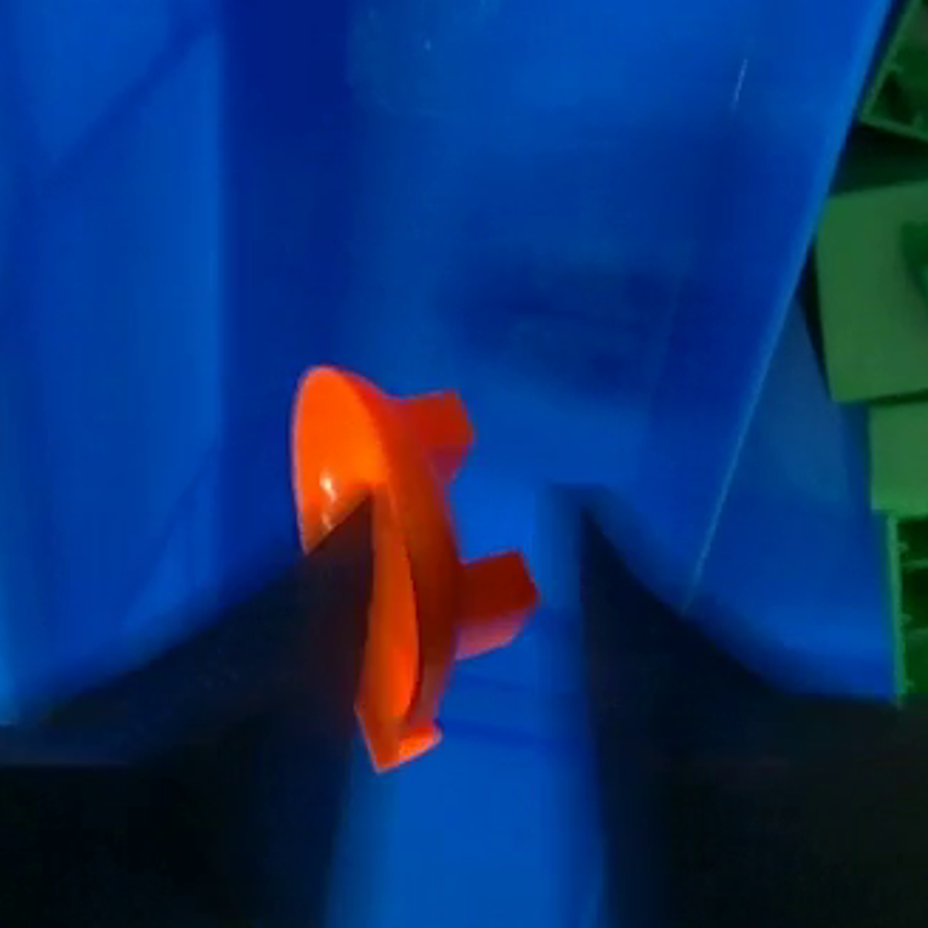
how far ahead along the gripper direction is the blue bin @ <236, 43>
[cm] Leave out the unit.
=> 6.4
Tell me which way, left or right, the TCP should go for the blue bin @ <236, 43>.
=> left
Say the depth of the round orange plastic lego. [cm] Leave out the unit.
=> 14.0
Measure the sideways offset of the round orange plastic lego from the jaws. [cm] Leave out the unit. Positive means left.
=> +1.3
